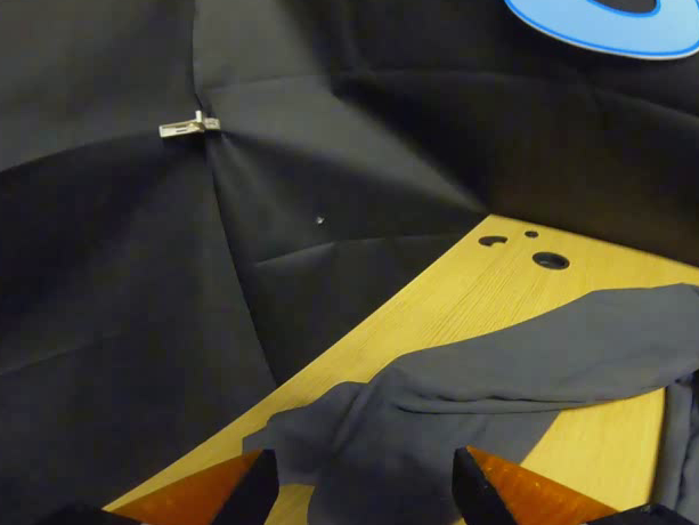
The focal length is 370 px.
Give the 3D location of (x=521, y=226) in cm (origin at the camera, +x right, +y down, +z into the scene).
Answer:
(29.4, -7.5, 57.7)

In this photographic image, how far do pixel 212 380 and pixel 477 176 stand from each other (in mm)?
619

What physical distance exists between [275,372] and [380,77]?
2.081ft

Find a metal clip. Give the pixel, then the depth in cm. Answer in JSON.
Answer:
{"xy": [189, 126], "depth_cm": 48.7}

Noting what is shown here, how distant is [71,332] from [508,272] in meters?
0.650

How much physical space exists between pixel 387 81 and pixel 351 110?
0.082 metres

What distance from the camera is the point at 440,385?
9.34 inches

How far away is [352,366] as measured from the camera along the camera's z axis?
1.029 ft

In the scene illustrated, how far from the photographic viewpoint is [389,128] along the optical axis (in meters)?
0.573

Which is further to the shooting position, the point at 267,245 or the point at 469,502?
the point at 267,245

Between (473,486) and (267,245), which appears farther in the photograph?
(267,245)

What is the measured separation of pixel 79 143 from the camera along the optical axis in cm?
38.5

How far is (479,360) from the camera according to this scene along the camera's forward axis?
0.890 ft

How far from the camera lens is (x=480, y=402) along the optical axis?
0.231 meters

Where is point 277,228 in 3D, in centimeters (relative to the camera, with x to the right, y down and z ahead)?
(-12.1, -6.5, 60.4)

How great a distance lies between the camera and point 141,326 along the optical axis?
518 mm

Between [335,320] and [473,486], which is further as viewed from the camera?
[335,320]

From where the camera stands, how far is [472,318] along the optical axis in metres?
0.360
